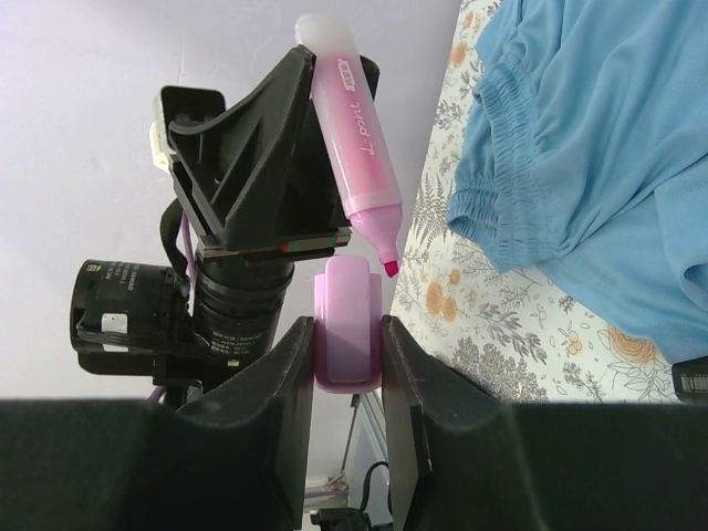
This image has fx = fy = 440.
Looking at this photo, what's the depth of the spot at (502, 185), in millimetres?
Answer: 362 mm.
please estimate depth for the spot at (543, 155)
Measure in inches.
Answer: 12.7 in.
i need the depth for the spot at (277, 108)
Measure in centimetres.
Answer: 17.1 cm.
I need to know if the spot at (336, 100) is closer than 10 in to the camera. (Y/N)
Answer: Y.
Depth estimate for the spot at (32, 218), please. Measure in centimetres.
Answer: 55.0 cm.
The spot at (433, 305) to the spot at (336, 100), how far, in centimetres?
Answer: 42.4 cm.
